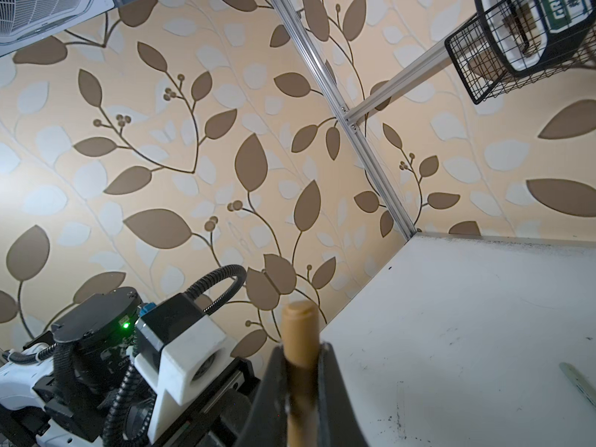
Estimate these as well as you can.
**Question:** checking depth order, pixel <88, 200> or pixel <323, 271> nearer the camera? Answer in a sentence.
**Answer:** Pixel <88, 200> is in front.

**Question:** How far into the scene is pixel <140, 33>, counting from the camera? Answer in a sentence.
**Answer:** It's 0.623 m away.

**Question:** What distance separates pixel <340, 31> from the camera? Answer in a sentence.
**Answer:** I'd say 0.650 m.

